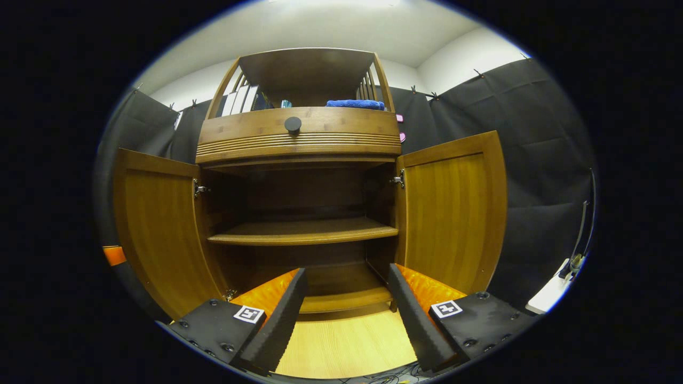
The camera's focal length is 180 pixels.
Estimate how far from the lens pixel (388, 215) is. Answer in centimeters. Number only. 55
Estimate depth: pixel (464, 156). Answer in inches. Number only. 10
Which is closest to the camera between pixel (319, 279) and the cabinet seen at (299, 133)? cabinet seen at (299, 133)
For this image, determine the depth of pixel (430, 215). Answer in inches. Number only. 14
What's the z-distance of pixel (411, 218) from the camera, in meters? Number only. 0.42
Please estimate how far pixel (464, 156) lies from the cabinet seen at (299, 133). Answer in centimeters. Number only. 38
